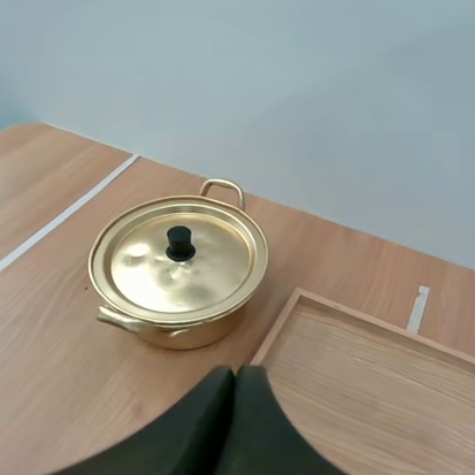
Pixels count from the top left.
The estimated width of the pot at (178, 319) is 16.1cm.
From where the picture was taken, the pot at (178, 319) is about 37.7cm away.
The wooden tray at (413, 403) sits 40.9cm from the camera.
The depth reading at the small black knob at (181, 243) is 40.7cm.
